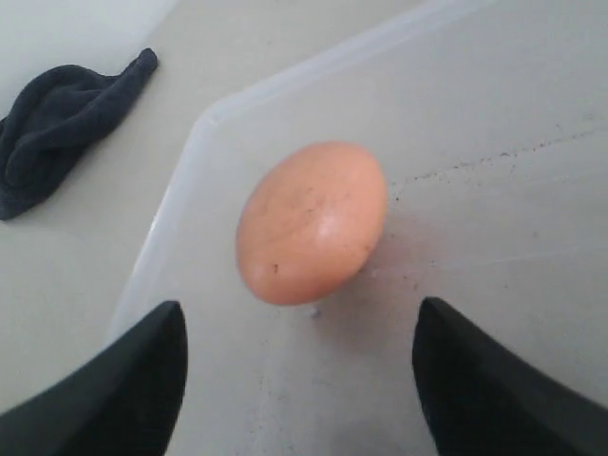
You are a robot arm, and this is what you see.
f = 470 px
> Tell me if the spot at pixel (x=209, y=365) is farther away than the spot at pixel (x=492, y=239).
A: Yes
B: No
A
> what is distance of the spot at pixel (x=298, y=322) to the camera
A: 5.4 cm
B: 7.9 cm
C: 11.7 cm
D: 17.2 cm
D
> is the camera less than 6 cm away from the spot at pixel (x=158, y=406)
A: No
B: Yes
A
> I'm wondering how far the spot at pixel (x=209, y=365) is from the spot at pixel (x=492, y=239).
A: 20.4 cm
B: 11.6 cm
B
